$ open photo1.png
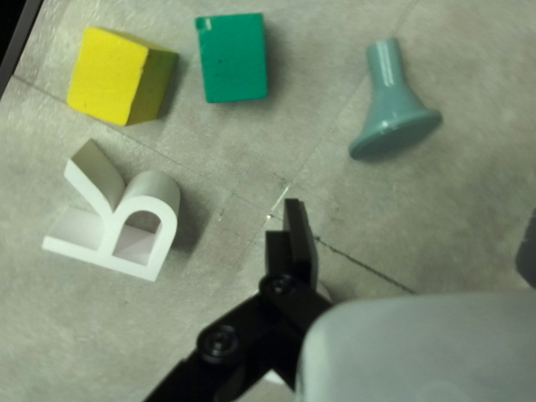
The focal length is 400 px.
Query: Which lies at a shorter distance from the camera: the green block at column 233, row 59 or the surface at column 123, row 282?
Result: It looks like the green block at column 233, row 59 is nearer.
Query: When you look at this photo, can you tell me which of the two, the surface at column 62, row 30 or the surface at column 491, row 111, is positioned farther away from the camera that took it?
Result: The surface at column 491, row 111 is the farther one.
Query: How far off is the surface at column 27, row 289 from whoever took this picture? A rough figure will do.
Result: Maybe 0.26m.
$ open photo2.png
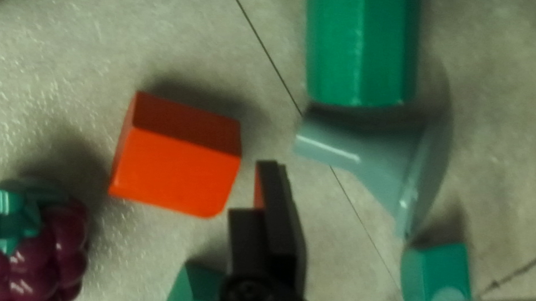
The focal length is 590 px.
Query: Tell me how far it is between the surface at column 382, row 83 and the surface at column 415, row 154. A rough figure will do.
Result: I'd say 0.03m.
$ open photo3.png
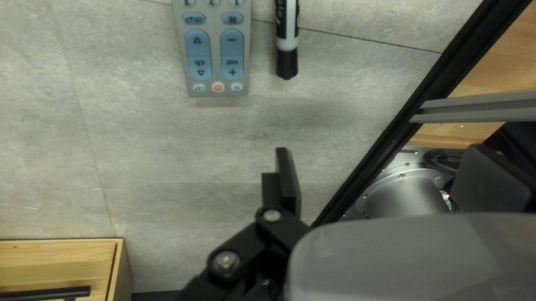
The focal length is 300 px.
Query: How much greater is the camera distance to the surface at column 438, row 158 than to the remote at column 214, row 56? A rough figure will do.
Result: 0.15m farther.
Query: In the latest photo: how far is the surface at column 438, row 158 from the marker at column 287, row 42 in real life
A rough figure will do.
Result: Around 0.25m.
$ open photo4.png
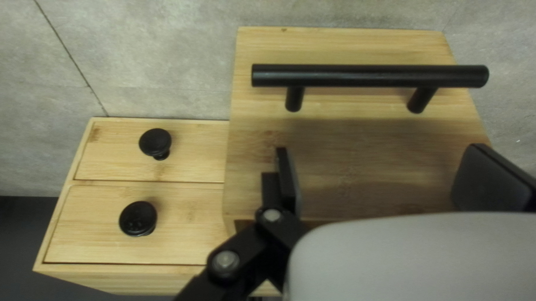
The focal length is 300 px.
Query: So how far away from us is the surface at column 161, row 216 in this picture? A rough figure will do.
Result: About 0.28m.
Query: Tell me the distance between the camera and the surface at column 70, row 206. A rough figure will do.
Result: It's 0.28m away.
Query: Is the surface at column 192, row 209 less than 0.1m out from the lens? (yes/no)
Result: no
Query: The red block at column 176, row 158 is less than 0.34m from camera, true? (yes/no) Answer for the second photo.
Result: yes
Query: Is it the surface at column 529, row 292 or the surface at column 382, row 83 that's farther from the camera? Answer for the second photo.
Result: That would be the surface at column 529, row 292.
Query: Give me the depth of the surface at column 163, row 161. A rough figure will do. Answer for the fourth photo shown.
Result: Around 0.31m.
